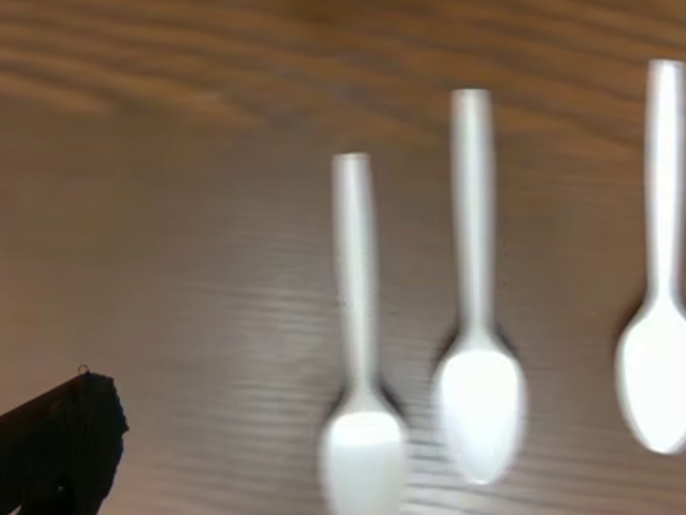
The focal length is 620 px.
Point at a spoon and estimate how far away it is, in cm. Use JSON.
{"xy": [662, 362], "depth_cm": 27.0}
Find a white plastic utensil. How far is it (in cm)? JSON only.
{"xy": [363, 468], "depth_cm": 26.9}
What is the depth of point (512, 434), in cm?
27.9
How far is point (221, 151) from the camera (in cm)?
25.6
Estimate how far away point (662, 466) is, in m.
0.286
